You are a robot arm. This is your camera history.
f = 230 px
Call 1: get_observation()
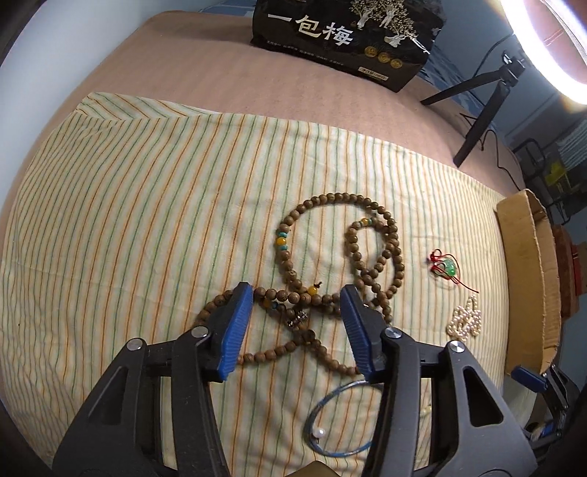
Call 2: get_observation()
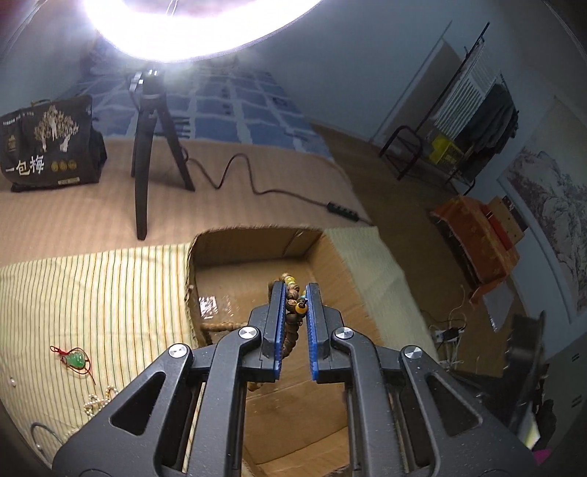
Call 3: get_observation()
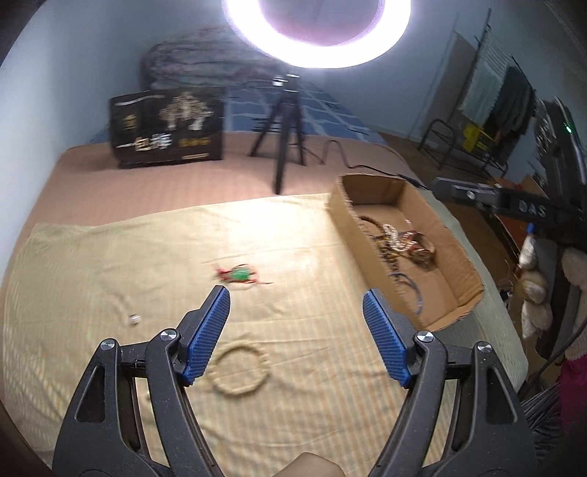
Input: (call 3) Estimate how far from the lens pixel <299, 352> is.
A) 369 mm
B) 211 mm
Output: B
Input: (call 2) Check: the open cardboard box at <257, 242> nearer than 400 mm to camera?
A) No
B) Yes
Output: B
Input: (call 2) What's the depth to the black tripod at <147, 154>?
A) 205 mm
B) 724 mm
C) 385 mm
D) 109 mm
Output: A
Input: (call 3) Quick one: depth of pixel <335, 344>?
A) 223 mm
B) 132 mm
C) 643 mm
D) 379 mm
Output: A
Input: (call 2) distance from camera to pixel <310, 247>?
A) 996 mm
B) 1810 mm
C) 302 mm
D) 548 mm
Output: C
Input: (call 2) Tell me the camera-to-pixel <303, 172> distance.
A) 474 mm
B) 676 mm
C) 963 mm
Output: A
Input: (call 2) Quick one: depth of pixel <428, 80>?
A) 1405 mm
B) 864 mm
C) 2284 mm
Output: A
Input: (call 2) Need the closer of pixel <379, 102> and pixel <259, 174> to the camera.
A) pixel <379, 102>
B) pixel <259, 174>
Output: B
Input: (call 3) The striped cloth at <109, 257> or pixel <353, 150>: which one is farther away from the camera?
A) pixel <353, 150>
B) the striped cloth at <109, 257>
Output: A
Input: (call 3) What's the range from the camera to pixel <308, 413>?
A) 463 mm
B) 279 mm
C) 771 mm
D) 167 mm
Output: D
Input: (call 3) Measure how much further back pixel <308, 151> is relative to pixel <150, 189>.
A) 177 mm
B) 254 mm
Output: A
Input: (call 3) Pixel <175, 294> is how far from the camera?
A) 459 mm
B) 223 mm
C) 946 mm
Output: B
